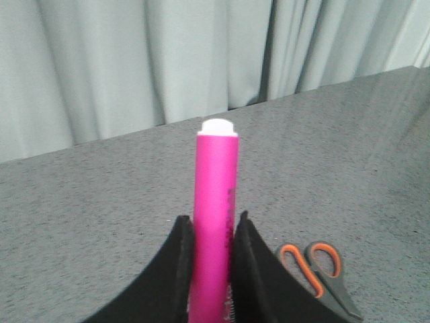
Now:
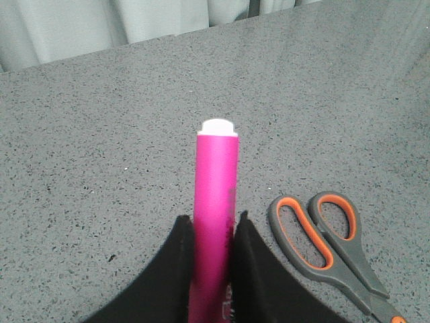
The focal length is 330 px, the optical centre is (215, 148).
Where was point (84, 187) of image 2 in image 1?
[140, 233]
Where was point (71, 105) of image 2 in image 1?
[127, 172]
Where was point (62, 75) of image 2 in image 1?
[119, 148]
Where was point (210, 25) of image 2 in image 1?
[229, 109]
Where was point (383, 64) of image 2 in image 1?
[366, 142]
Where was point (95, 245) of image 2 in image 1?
hidden
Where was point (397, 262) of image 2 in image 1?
[370, 295]
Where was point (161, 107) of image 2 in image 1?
[193, 173]
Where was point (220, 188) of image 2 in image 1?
moved
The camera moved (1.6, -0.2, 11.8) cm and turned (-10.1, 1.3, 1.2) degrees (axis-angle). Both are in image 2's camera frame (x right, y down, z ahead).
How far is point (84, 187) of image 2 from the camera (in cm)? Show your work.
Same point in image 1: (140, 233)
Lens distortion: small
With the camera's turn undone = (140, 233) rotated by (10.1, -1.3, -1.2) degrees = (136, 175)
Disparity in x = 136 - 84 = 52 px
Pixels from centre = 136 - 215 = -79 px
Depth = (focal length · move right - pixels from centre · move ahead) / disparity = (330 · 1.6 - (-79) · 11.8) / 52 = (528 - (-932.2)) / 52 = 1460.2 / 52 = 28.1 cm
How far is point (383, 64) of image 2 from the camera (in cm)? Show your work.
Same point in image 1: (366, 142)
Lens distortion: small
With the camera's turn undone = (366, 142) rotated by (10.1, -1.3, -1.2) degrees = (359, 80)
Disparity in x = 359 - 383 = -24 px
Pixels from centre = 359 - 215 = 144 px
Depth = (focal length · move right - pixels from centre · move ahead) / disparity = (330 · 1.6 - 144 · 11.8) / (-24) = (528 - 1699.2) / (-24) = -1171.2 / (-24) = 48.8 cm
